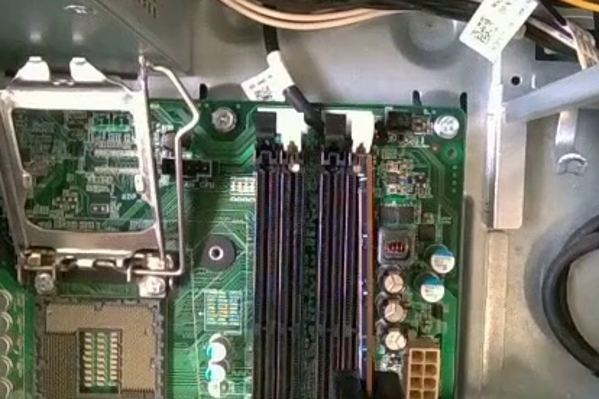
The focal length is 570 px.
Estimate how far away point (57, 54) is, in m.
0.16
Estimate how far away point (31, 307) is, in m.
0.19
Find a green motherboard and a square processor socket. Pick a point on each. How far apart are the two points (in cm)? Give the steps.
Green motherboard: pixel (16, 393), depth ≈ 18.9 cm
Square processor socket: pixel (100, 349), depth ≈ 18.8 cm
Gap in the image plane ≈ 3.3 cm
Depth gap = 18.9 - 18.8 = 0.1 cm
Distance = √(gap in the image plane² + depth gap²) = √(3.3² + 0.1²) = 3.3 cm
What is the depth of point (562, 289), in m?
0.20
